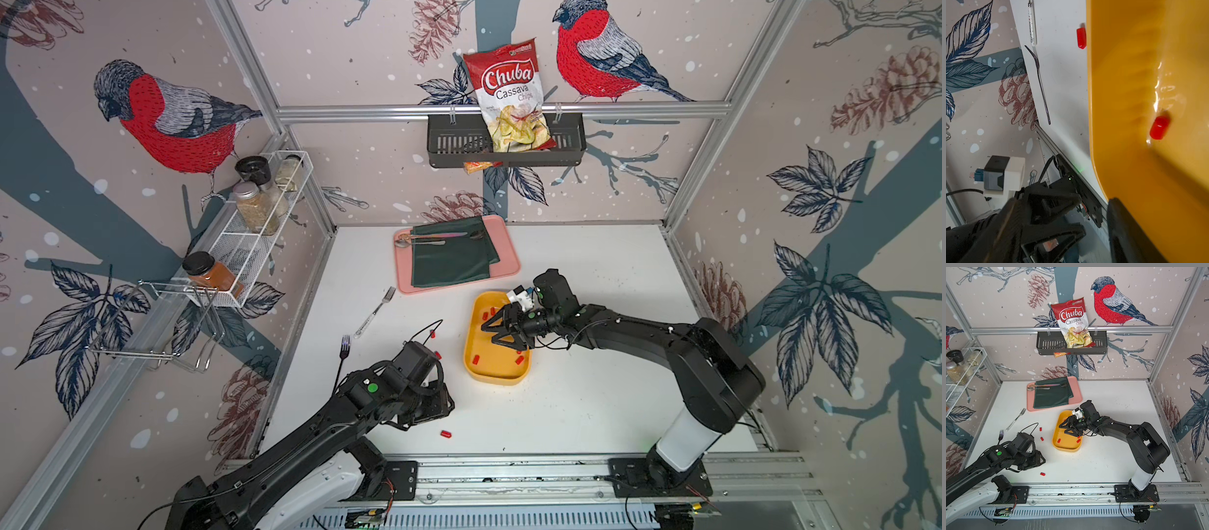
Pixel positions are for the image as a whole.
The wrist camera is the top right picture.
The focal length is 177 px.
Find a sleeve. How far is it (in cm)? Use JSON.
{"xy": [1160, 127], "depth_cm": 15.6}
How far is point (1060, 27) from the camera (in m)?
0.283
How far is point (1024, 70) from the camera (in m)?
0.627
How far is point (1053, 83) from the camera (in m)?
0.379
